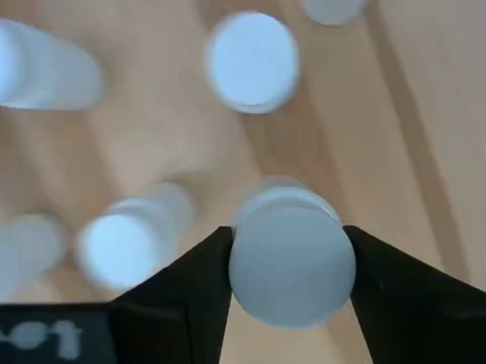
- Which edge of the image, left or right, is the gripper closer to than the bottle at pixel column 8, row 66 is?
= right
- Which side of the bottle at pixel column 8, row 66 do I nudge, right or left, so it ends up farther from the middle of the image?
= right
